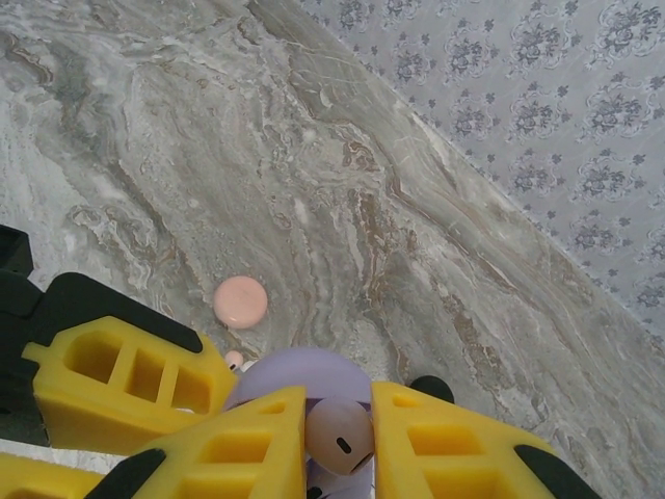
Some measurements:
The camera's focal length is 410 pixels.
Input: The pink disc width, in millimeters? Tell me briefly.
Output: Approximately 49 millimeters.
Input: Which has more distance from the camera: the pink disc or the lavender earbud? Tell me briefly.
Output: It's the pink disc.
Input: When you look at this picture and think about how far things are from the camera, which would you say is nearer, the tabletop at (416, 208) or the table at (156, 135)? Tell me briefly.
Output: The table is nearer the lens.
